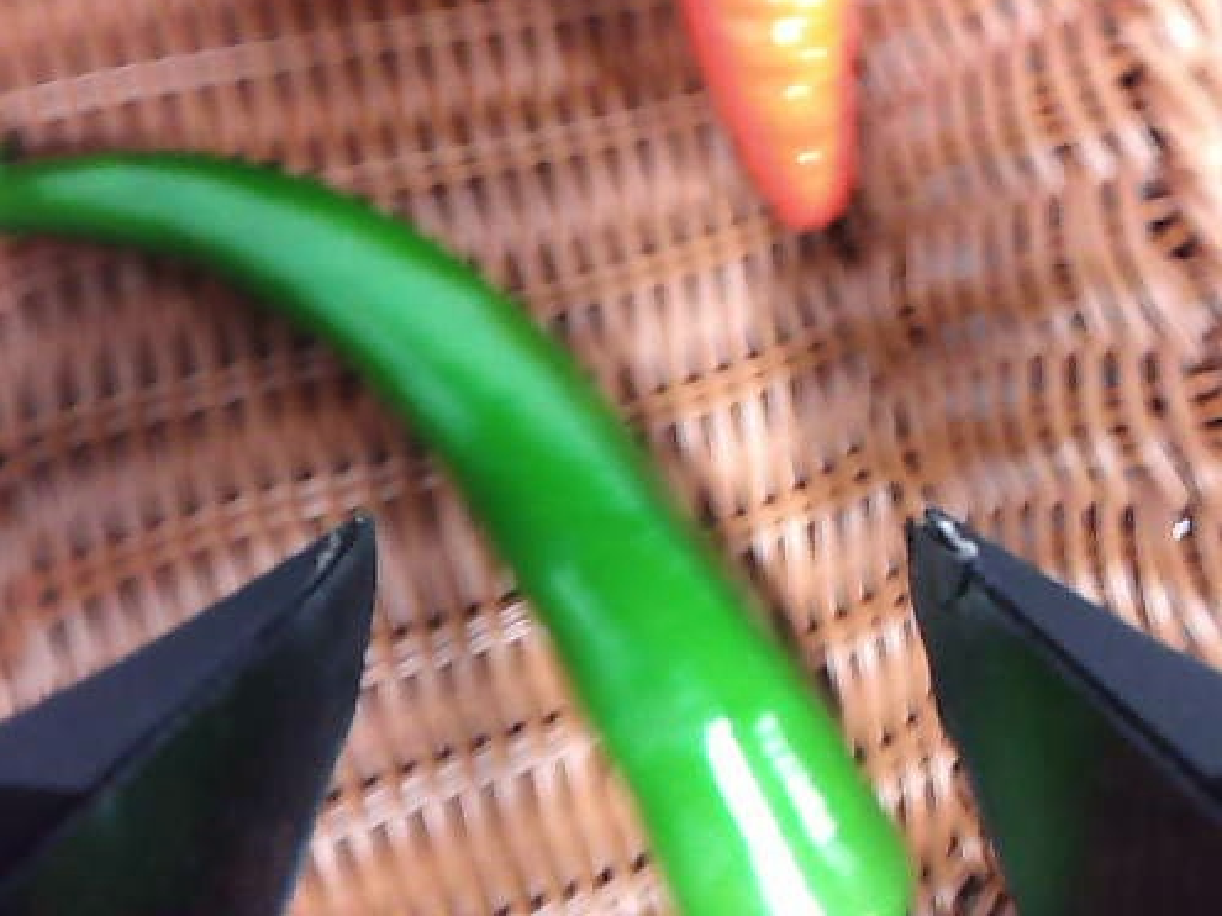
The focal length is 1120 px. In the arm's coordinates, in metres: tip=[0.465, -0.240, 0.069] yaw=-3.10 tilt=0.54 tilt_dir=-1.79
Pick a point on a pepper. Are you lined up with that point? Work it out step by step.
Pepper: pixel (559, 475)
Going straight down, the gripper lands at: (634, 548)
Offset right in the image ≈ -0.010 m
Offset up in the image ≈ 0.009 m
Image right, in the arm's axes = (cos(yaw), sin(yaw)) = (cos(-3.10), sin(-3.10)) = (-0.999, -0.042)
Image up, in the arm's axes = (-sin(yaw), cos(yaw)) = (0.042, -0.999)
Move = offset right · image right + offset up · image up = -0.010 · (-0.999, -0.042) + 0.009 · (0.042, -0.999) = (0.010, -0.009) m
Target = tip + move = (0.465, -0.240) + (0.010, -0.009) = (0.475, -0.249) m
Distance to move = √(0.010² + (-0.009)²) = 0.013 m
Lined up (within 0.02 m)? 0.013 < 0.02, so yes
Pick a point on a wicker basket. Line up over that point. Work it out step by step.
Wicker basket: pixel (1003, 297)
Going straight down, the gripper lands at: (634, 548)
Offset right in the image ≈ 0.056 m
Offset up in the image ≈ 0.035 m
Image right, in the arm's axes = (cos(yaw), sin(yaw)) = (cos(-3.10), sin(-3.10)) = (-0.999, -0.042)
Image up, in the arm's axes = (-sin(yaw), cos(yaw)) = (0.042, -0.999)
Move = offset right · image right + offset up · image up = 0.056 · (-0.999, -0.042) + 0.035 · (0.042, -0.999) = (-0.054, -0.037) m
Target = tip + move = (0.465, -0.240) + (-0.054, -0.037) = (0.411, -0.277) m
Distance to move = √((-0.054)² + (-0.037)²) = 0.065 m
Lined up before the move (within 0.02 m)? 0.065 ≥ 0.02, so no
